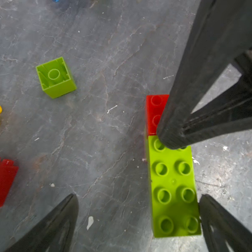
1. Gripper needs to go left or right to reach the lime oblong lego brick at x=173, y=187? Use a full sentence.
The lateral correction needed for the lime oblong lego brick at x=173, y=187 is to the right.
2. The upturned lime square at x=56, y=75, left or right of the fingertips, and how much? Round it. Use a full sentence.
In the left-right direction, the upturned lime square at x=56, y=75 is displaced from the claw by 0.10 m to the left.
3. How far would the fingers have to move in a straight line to touch the red square brick at x=152, y=114? Round it. Use a full sentence.
Right now, the red square brick at x=152, y=114 is 0.06 m from the gripper tips.
4. Along the direction of approach, how far does the upturned lime square at x=56, y=75 lie ahead of the tips? Round it. Use a full sentence.
The forward distance from the fingertips along the gripper's axis to the upturned lime square at x=56, y=75 is 0.11 m.
